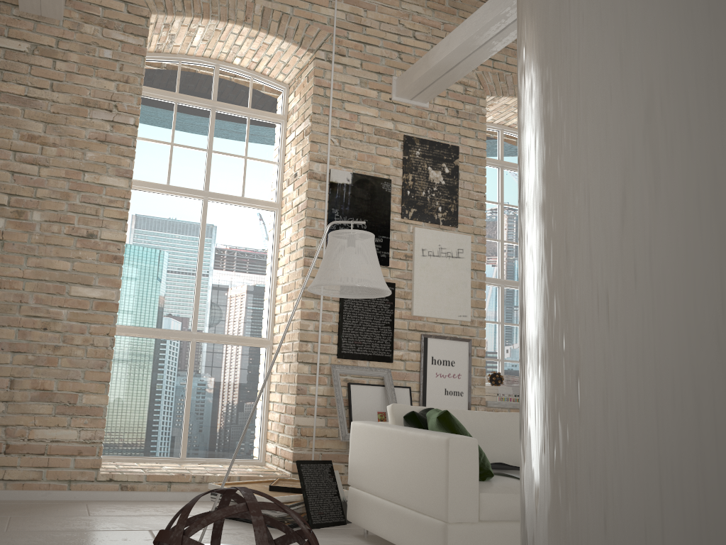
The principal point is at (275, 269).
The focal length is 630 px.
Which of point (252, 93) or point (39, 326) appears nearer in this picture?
point (39, 326)

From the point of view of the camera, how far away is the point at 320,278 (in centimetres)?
330

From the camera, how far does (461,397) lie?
18.0ft

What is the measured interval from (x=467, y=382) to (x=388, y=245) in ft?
4.54

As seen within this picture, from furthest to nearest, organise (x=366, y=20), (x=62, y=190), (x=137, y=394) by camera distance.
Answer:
(x=366, y=20) > (x=137, y=394) > (x=62, y=190)

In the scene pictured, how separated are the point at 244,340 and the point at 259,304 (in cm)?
37

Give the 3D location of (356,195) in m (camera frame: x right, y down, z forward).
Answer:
(0.69, -0.63, 5.42)

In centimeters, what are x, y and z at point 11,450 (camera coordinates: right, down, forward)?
(-179, 123, 427)

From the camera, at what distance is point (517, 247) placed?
6.80 metres

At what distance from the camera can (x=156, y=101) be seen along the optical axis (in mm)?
5712

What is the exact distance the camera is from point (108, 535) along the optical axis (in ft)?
11.3

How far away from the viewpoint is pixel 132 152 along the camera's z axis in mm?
4859

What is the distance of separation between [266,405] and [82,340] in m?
1.81

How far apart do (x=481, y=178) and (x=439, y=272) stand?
1.06m

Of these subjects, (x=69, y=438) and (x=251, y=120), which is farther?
(x=251, y=120)

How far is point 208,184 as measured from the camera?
574cm

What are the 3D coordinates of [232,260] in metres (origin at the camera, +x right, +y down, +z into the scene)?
(-0.40, -0.08, 5.72)

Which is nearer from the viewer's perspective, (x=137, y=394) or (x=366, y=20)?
(x=137, y=394)

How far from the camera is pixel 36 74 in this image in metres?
4.71

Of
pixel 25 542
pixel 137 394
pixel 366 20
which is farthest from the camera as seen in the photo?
pixel 366 20

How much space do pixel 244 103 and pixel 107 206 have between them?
1.93m

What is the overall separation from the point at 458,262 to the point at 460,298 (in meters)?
0.33

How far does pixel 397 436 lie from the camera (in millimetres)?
3436
